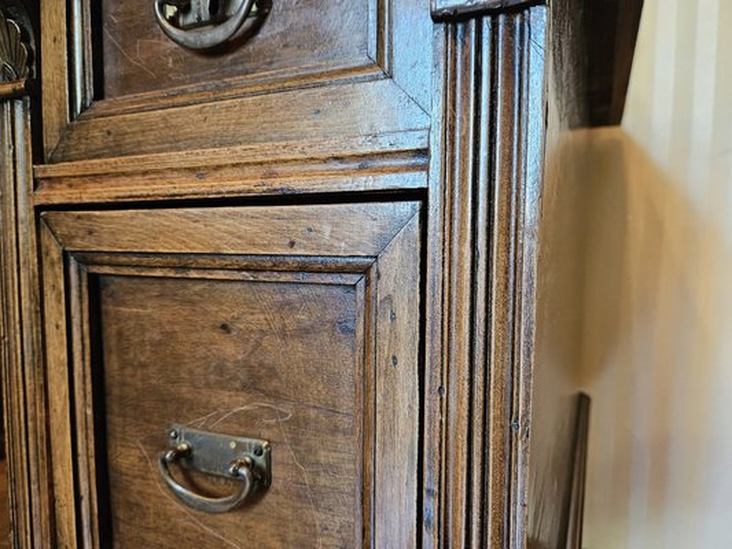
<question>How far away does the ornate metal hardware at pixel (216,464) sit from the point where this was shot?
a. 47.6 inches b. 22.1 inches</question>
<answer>b.</answer>
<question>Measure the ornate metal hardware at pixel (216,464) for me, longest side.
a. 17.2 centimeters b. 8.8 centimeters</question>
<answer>b.</answer>
